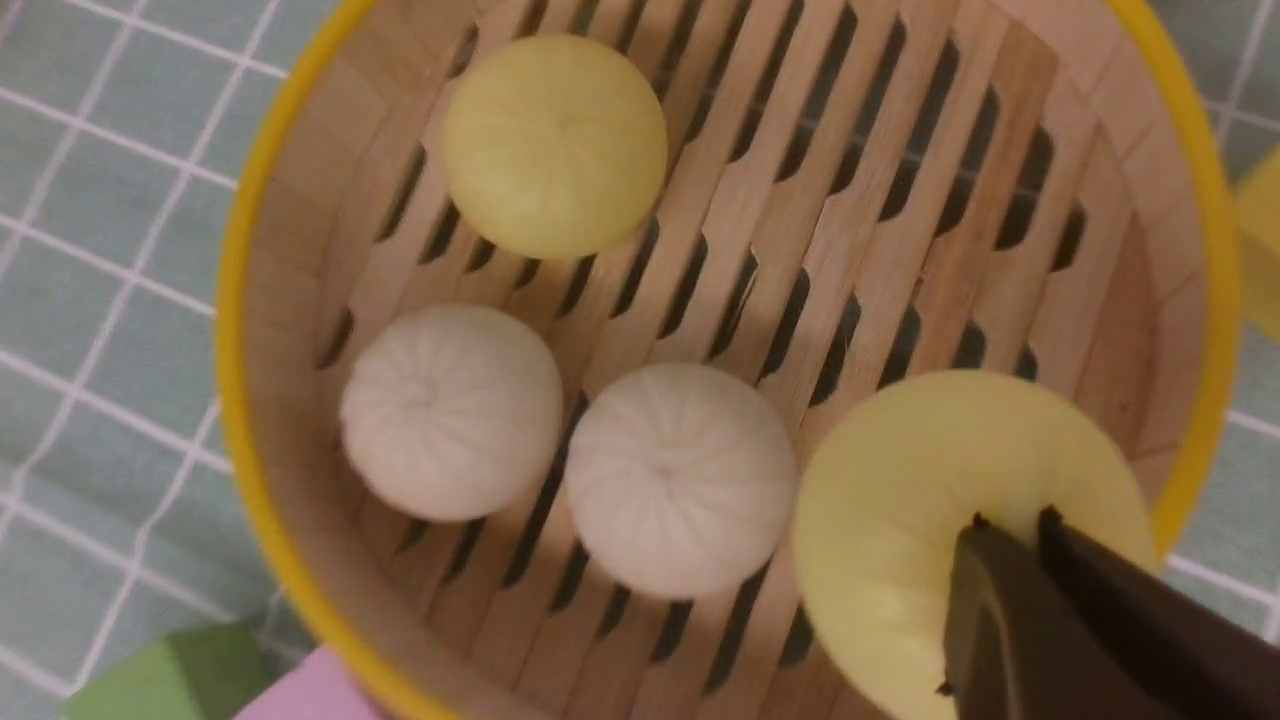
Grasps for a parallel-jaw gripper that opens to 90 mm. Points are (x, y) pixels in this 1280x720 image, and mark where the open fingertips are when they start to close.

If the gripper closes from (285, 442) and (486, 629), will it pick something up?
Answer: No

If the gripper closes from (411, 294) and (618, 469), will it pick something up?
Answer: Yes

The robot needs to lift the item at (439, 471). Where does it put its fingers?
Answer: [[435, 298], [514, 552]]

